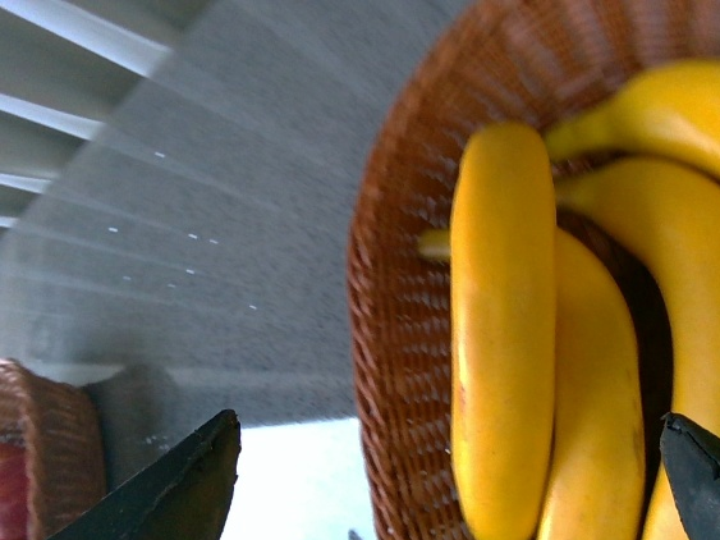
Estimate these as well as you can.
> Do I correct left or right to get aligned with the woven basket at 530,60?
right
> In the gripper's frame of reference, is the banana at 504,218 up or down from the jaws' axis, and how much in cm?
up by 1.4
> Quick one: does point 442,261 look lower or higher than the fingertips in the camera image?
higher
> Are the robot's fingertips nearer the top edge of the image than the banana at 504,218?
no
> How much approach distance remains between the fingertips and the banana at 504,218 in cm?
8.2
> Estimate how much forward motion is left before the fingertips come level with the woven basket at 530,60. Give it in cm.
18.4
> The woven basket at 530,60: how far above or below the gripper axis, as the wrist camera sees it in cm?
up by 5.4
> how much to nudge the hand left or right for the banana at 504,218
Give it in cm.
right by 2.2
